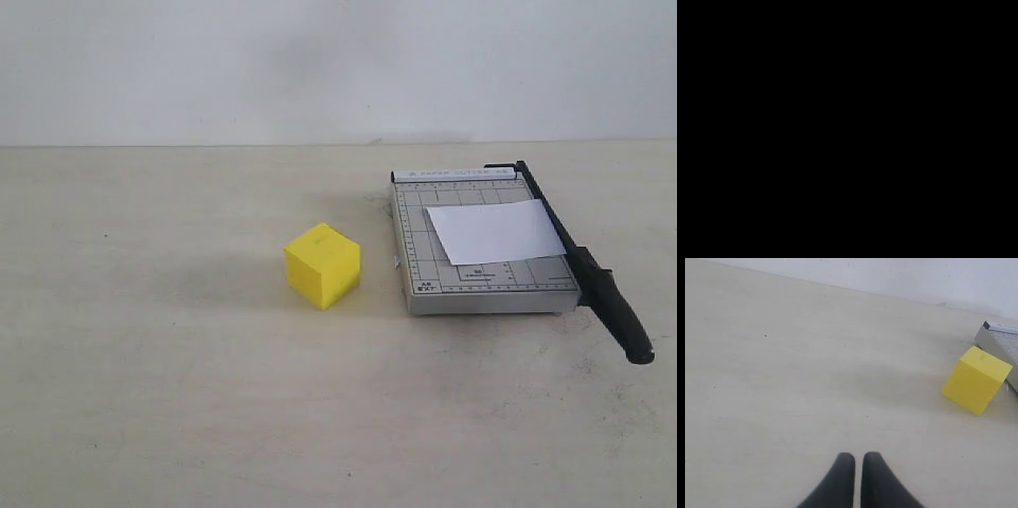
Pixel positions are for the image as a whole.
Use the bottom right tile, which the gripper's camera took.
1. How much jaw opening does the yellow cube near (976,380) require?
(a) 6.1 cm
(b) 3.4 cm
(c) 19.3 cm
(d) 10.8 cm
a
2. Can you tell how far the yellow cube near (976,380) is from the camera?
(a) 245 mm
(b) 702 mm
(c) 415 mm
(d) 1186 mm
c
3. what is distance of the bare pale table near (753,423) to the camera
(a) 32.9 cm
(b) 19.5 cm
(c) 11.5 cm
a
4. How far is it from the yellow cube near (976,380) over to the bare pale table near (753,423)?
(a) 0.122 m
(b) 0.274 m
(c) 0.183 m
b
